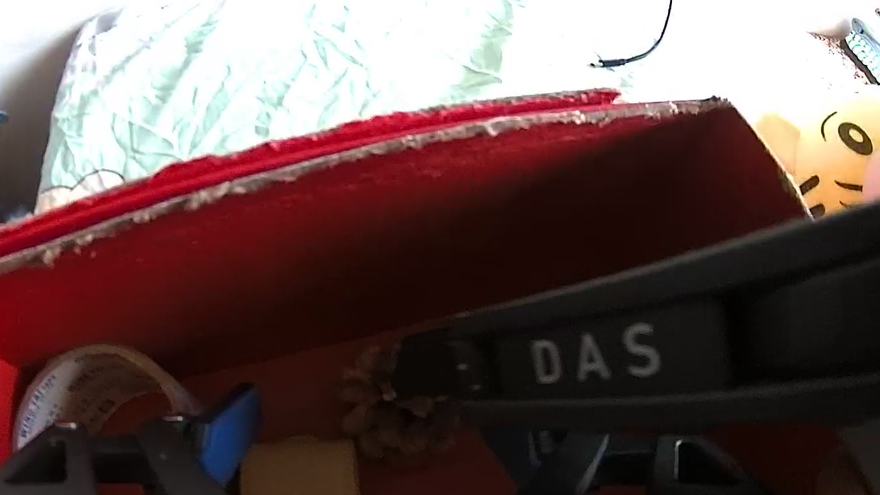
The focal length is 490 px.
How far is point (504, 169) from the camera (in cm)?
13.8
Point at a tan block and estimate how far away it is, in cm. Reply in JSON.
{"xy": [300, 482], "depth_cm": 16.3}
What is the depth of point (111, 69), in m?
0.33
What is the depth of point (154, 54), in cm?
33.3
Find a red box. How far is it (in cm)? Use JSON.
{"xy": [293, 245], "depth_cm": 14.3}
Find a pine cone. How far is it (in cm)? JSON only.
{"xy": [393, 416], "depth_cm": 18.1}
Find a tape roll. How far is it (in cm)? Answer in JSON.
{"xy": [96, 383], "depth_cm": 18.1}
